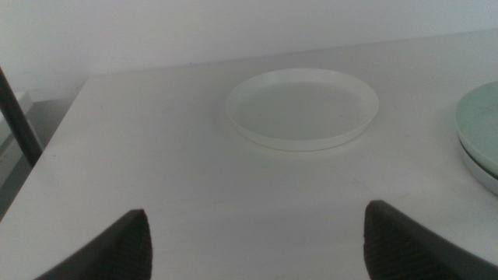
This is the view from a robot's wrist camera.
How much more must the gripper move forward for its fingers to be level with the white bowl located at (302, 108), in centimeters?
33.5 cm
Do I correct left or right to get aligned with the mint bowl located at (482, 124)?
right
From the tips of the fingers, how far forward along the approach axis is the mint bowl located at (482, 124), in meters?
0.265 m
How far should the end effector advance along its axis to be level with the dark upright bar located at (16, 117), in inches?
11.3 in
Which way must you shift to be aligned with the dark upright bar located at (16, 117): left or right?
left
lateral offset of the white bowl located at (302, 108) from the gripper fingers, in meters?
right by 0.065 m
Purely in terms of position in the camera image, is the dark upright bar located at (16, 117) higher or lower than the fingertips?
higher
